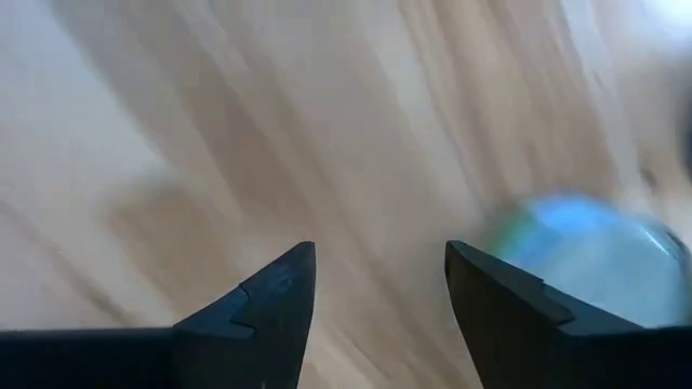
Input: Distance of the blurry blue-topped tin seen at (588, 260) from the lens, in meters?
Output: ~0.156m
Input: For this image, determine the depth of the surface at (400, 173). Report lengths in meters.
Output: ~0.142m
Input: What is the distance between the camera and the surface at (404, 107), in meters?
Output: ~0.136m
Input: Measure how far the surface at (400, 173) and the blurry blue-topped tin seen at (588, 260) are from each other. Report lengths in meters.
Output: ~0.096m
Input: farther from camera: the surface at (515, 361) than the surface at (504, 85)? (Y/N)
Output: N
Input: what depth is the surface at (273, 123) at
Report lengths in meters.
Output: ~0.129m
